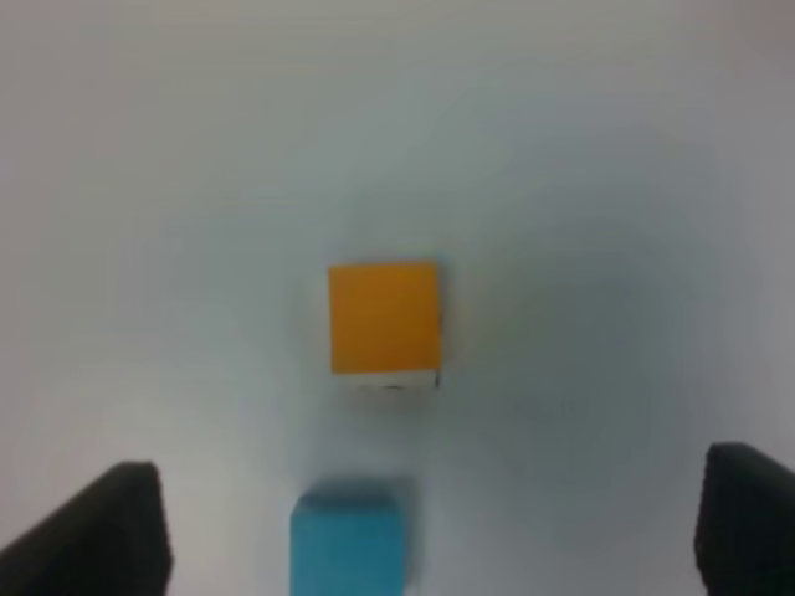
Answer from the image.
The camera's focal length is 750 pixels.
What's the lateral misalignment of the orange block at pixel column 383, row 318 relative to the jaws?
Left 0.4 centimeters
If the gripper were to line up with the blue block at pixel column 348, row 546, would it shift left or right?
Left
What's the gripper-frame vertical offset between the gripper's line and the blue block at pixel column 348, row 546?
Down 11.0 centimeters
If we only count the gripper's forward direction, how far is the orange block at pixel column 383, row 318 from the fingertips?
15.2 centimeters
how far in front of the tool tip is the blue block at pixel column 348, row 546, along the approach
11.5 centimeters
